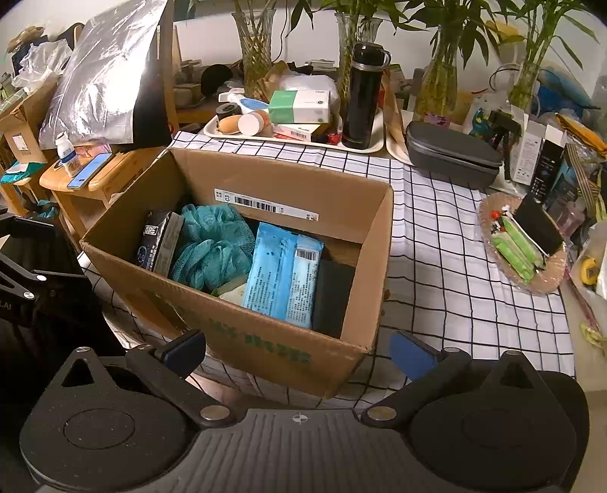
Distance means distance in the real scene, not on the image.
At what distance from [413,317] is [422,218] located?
197 mm

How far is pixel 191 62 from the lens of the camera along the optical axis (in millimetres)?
959

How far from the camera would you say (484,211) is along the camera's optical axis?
17.45 inches

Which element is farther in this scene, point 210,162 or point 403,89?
point 403,89

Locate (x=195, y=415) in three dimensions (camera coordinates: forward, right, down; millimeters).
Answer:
(55, -24, 34)

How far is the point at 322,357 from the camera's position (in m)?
0.183

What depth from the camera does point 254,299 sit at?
28.3 centimetres

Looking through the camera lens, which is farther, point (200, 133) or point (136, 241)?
point (200, 133)

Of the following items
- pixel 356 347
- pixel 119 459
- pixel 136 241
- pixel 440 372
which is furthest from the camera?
pixel 136 241

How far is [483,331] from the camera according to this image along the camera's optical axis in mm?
333

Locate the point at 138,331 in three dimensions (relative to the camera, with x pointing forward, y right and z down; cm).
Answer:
(36.0, -23.7, 9.9)

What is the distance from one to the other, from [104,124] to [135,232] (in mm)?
606

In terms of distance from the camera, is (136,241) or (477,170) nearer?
(136,241)

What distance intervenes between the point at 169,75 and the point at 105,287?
0.742 meters

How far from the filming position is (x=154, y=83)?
24.82 inches

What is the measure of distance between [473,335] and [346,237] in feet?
0.743

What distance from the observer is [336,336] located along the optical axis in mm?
275

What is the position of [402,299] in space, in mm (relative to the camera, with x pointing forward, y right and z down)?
(364, 137, 48)

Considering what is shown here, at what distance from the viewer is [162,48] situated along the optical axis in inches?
23.73

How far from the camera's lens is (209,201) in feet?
1.106

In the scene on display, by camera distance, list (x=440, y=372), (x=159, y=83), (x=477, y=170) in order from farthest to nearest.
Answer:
(x=159, y=83) → (x=477, y=170) → (x=440, y=372)

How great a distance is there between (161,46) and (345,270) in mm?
858

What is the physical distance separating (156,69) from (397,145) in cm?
71.5
